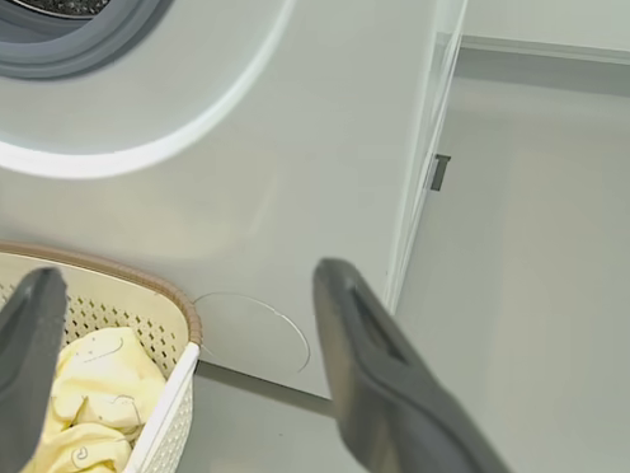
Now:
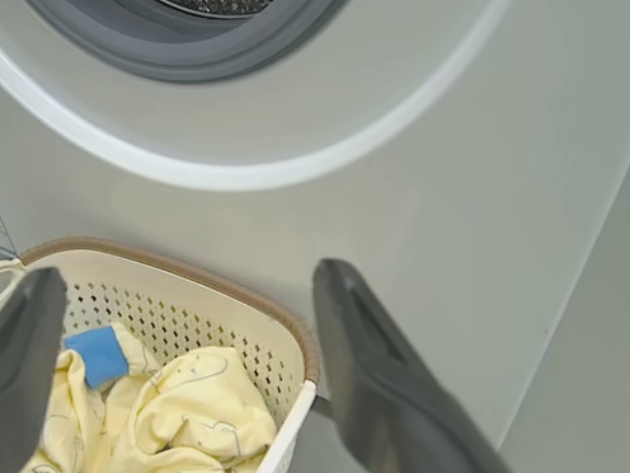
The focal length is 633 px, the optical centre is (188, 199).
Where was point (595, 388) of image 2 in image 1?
[460, 330]
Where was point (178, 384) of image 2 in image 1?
[76, 366]
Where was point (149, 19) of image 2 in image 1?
[12, 23]
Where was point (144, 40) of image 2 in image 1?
[8, 42]
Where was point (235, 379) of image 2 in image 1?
[131, 355]
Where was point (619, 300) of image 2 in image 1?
[478, 251]
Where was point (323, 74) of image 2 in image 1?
[169, 60]
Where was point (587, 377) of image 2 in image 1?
[453, 320]
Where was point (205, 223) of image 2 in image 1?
[86, 211]
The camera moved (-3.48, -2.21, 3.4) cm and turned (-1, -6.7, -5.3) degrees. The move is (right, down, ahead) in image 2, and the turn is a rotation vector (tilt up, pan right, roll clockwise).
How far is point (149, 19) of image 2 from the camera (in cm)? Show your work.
Same point in image 1: (12, 23)
Lens distortion: small
Without the rotation = (12, 23) rotated by (1, 6.7, 5.3) degrees = (106, 3)
Shift in x = 106 - 149 = -43 px
Pixels from centre = 106 - 188 = -82 px
Depth = (focal length * move right - pixels from centre * move ahead) / shift = (633 * (-3.48) - (-82) * 3.4) / (-43) = (-2202.84 - (-278.8)) / (-43) = -1924.04 / (-43) = 44.7 cm
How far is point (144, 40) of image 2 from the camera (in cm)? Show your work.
Same point in image 1: (8, 42)
Lens distortion: small
Without the rotation = (8, 42) rotated by (1, 6.7, 5.3) degrees = (100, 22)
Shift in x = 100 - 144 = -44 px
Pixels from centre = 100 - 188 = -88 px
Depth = (focal length * move right - pixels from centre * move ahead) / shift = (633 * (-3.48) - (-88) * 3.4) / (-44) = (-2202.84 - (-299.2)) / (-44) = -1903.64 / (-44) = 43.3 cm
